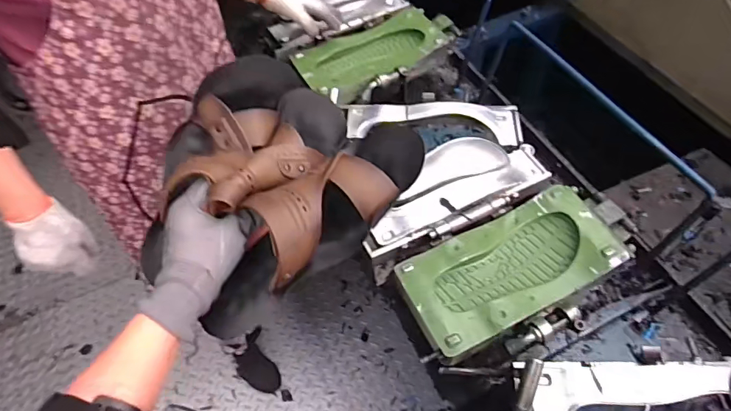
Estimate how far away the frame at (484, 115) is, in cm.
93.8
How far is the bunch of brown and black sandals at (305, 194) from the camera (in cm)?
47.0
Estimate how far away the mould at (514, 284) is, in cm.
74.4
